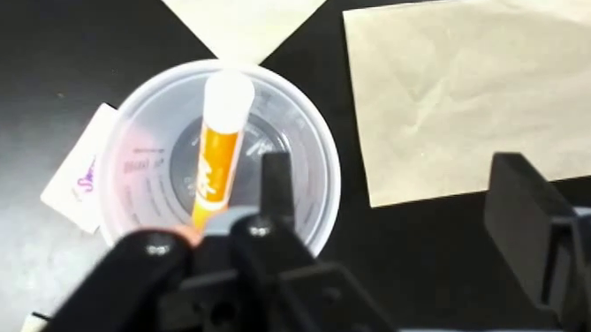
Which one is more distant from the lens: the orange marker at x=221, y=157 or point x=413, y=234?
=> Point x=413, y=234 lies farther out.
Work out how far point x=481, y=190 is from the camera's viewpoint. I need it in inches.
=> 14.1 inches, roughly.
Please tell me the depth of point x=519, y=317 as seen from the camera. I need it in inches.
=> 14.3 inches or so.
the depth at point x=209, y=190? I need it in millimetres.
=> 298 millimetres from the camera.
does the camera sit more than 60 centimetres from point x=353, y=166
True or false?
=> False
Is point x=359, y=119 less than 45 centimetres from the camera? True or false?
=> True
